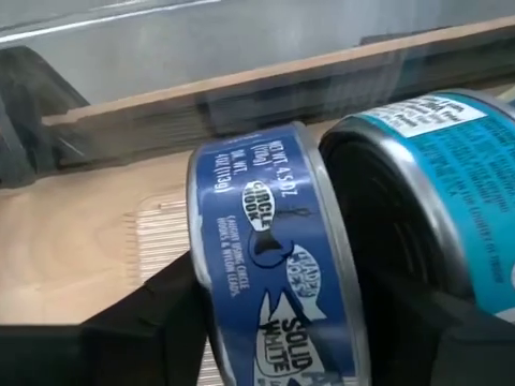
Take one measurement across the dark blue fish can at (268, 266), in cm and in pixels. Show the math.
Actual span ≈ 3.1 cm
Edges: (204, 281), (345, 250)
Span in pixels = √((345 − 204)² + (281 − 250)²) = 144 px
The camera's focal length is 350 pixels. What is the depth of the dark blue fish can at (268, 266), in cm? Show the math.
Distance from the camera = focal length × actual span / span in pixels = 350 × 3.1 / 144 = 7.5 cm
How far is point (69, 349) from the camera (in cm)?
3.7
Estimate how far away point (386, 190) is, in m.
0.089
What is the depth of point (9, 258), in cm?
16.5
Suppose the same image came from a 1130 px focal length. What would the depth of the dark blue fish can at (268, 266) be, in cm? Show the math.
Distance from the camera = focal length × actual span / span in pixels = 1130 × 3.1 / 144 = 24.3 cm
